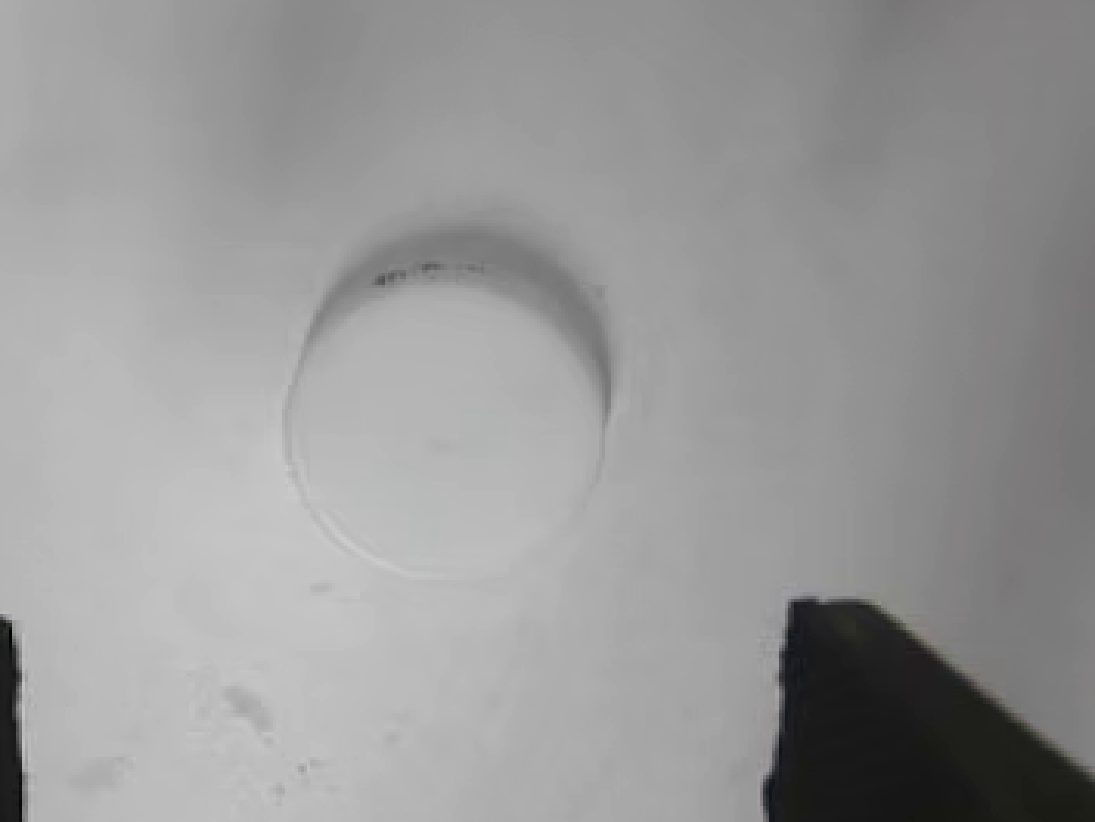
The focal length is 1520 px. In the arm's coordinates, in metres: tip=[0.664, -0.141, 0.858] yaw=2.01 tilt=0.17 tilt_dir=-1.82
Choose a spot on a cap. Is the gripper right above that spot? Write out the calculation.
Cap: pixel (448, 417)
Spot straight below the gripper: (470, 410)
Error right in the picture: about -0.003 m
Error up in the picture: about -0.001 m
Picture right, in the arm's axes = (cos(yaw), sin(yaw)) = (cos(2.01), sin(2.01)) = (-0.425, 0.905)
Picture up, in the arm's axes = (-sin(yaw), cos(yaw)) = (-0.905, -0.425)
Move = error right * picture right + error up * picture up = -0.003 * (-0.425, 0.905) + (-0.001) * (-0.905, -0.425) = (0.002, -0.002) m
Target = tip + move = (0.664, -0.141) + (0.002, -0.002) = (0.666, -0.143) m
Length of the move = sqrt(0.002^2 + (-0.002)^2) = 0.003 m
Lined up (within 0.02 m)? 0.003 < 0.02, so yes
